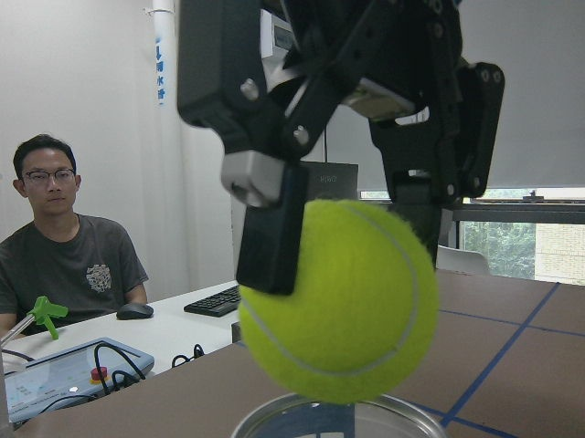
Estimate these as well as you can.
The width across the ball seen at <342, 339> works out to 68 millimeters.
